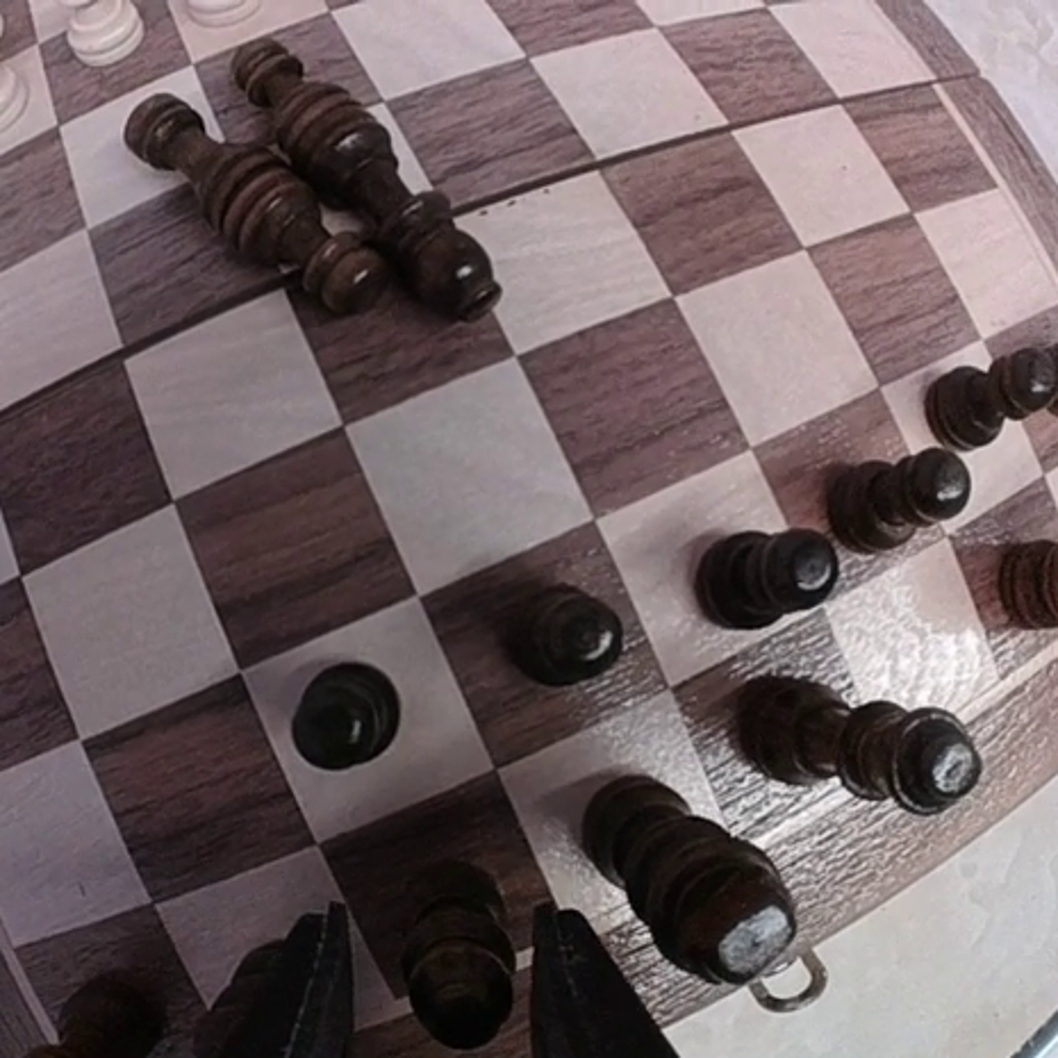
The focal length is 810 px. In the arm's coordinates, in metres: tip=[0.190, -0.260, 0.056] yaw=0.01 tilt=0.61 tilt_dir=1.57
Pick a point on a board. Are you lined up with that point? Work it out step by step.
Board: pixel (117, 490)
Spot straight below the gripper: (440, 945)
Error right in the image ≈ -0.052 m
Error up in the image ≈ 0.066 m
Image right, in the arm's axes = (cos(yaw), sin(yaw)) = (cos(0.01), sin(0.01)) = (1.000, 0.010)
Image up, in the arm's axes = (-sin(yaw), cos(yaw)) = (-0.010, 1.000)
Move = error right · image right + error up · image up = -0.052 · (1.000, 0.010) + 0.066 · (-0.010, 1.000) = (-0.053, 0.065) m
New position = tip + move = (0.190, -0.260) + (-0.053, 0.065) = (0.137, -0.195) m
Distance to move = √((-0.053)² + 0.065²) = 0.084 m
Lined up (within 0.02 m)? 0.084 ≥ 0.02, so no
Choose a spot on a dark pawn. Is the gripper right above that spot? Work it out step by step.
Dark pawn: pixel (258, 203)
Spot straight below the gripper: (440, 945)
Error right in the image ≈ -0.026 m
Error up in the image ≈ 0.108 m
Image right, in the arm's axes = (cos(yaw), sin(yaw)) = (cos(0.01), sin(0.01)) = (1.000, 0.010)
Image up, in the arm's axes = (-sin(yaw), cos(yaw)) = (-0.010, 1.000)
Move = error right · image right + error up · image up = -0.026 · (1.000, 0.010) + 0.108 · (-0.010, 1.000) = (-0.027, 0.108) m
New position = tip + move = (0.190, -0.260) + (-0.027, 0.108) = (0.163, -0.152) m
Distance to move = √((-0.027)² + 0.108²) = 0.111 m
Lined up (within 0.02 m)? 0.111 ≥ 0.02, so no
